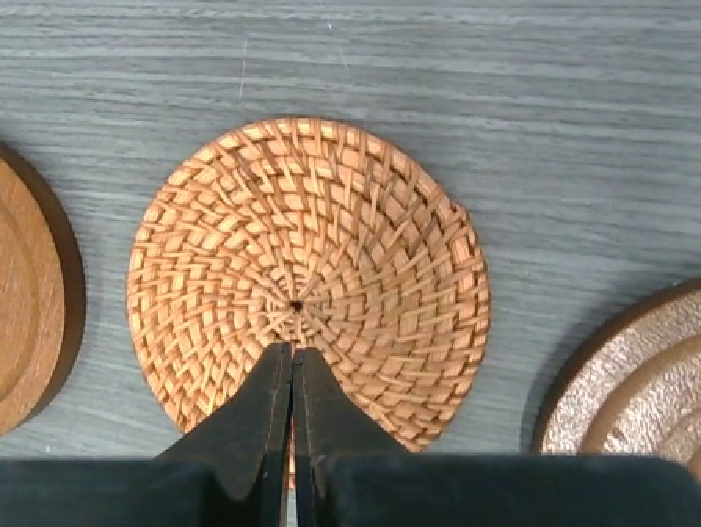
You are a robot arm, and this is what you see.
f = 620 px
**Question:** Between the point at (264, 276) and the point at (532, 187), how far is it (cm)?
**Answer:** around 7.6 centimetres

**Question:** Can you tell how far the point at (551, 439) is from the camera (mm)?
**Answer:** around 157 millimetres

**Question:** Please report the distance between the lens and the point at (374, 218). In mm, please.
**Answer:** around 166 millimetres

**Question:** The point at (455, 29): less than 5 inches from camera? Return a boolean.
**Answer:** false

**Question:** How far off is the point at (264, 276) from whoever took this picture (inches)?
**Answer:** around 6.8 inches

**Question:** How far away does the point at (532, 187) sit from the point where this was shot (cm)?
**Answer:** around 16.4 centimetres

